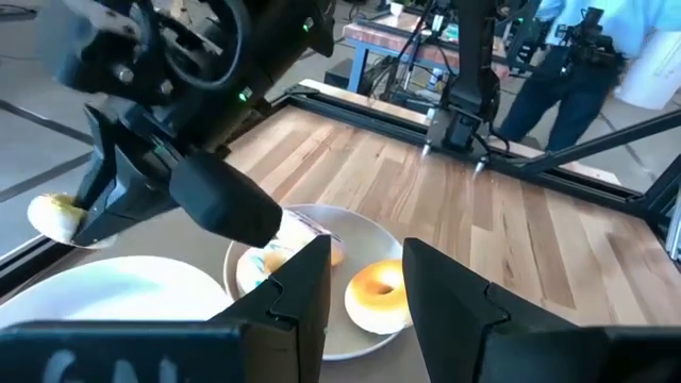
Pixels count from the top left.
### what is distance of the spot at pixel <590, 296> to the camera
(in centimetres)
44.8

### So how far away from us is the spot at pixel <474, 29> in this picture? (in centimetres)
47.9

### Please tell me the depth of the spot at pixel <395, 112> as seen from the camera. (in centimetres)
83.0

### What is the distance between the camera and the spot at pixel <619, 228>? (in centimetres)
60.3

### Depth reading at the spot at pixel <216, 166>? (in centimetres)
18.4

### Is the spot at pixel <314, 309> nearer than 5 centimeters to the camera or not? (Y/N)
N.

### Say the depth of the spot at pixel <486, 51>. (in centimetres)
52.9

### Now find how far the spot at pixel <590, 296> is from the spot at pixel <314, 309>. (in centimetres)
51.2

